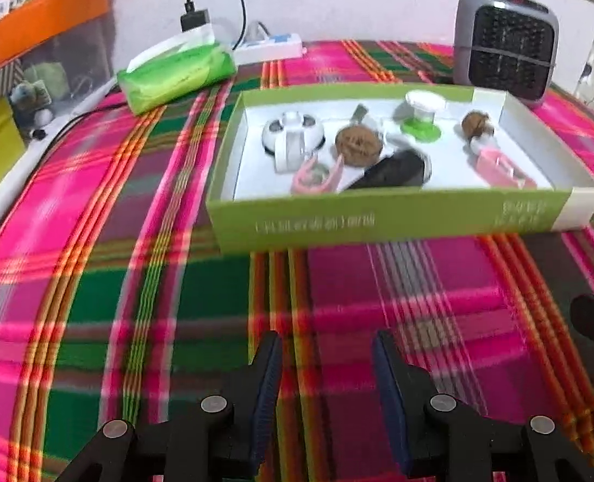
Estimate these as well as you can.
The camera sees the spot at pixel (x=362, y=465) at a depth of 4.0 in.
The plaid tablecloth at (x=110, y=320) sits 6.1 in from the camera.
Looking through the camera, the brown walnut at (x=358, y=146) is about 8.2 in away.
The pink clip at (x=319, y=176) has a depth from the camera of 8.1 in.
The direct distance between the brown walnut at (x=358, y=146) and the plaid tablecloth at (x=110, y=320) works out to 7.1 in.
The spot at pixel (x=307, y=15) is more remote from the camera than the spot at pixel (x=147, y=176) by 10.2 in.
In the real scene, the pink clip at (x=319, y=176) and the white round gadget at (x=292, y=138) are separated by 1.2 in, point to point.
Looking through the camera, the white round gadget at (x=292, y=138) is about 8.1 in away.
